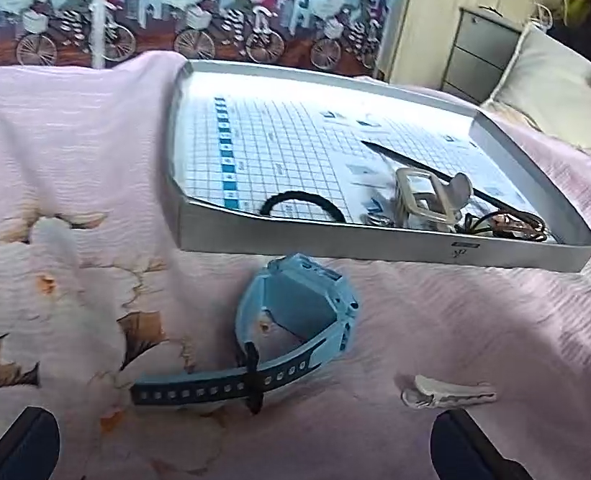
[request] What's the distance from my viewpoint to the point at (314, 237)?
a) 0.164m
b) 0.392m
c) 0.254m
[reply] c
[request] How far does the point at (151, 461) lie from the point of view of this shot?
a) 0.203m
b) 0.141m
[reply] b
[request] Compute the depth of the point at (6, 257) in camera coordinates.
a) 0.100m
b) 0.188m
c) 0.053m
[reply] b
